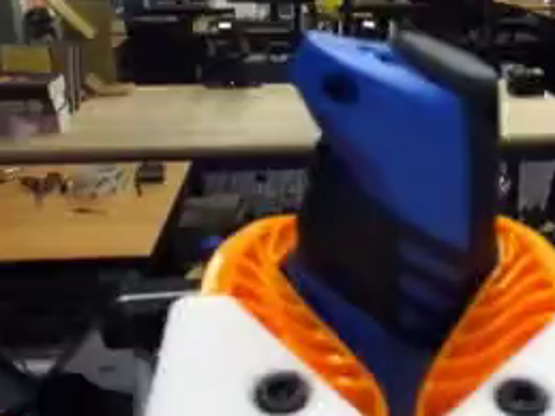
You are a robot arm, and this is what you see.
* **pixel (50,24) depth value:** 326.1 cm
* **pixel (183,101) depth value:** 305.2 cm
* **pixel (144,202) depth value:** 191.0 cm
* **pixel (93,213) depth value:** 185.0 cm
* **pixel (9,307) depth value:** 153.8 cm
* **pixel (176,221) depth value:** 195.0 cm
